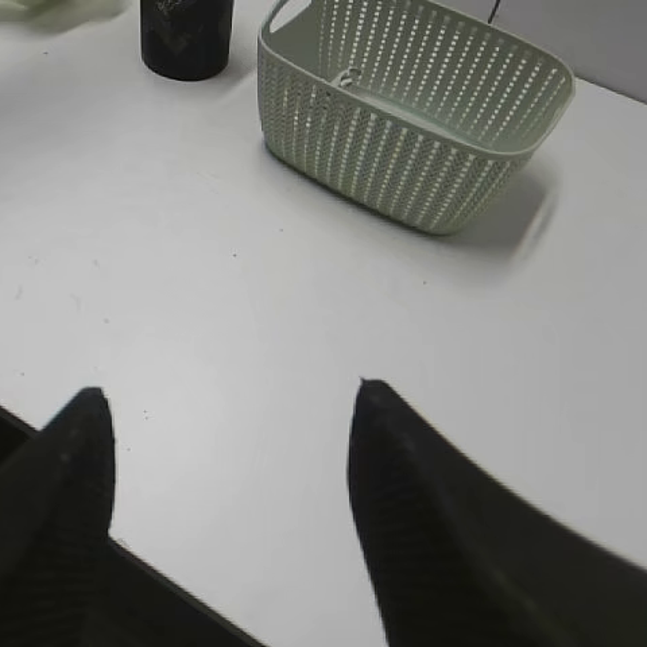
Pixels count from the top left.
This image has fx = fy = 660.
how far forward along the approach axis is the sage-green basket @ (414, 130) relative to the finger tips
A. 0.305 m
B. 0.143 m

A.

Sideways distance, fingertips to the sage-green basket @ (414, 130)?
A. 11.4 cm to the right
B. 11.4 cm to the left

A.

